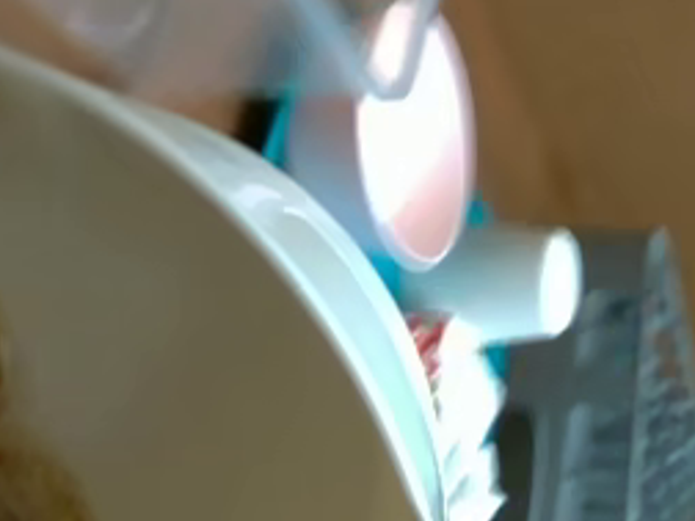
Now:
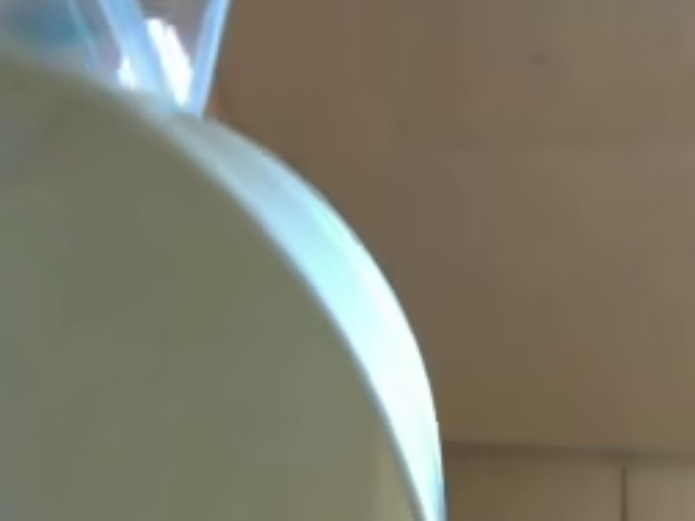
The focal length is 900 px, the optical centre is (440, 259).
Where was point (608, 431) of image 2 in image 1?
out of view
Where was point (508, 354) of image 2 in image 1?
out of view
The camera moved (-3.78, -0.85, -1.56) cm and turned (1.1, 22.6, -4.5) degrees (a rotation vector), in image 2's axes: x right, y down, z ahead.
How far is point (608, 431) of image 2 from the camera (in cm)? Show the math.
In image 1: out of view, so can't triangulate
Depth ≈ 126.2 cm
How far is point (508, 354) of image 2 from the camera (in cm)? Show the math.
In image 1: out of view, so can't triangulate
Depth ≈ 107.7 cm
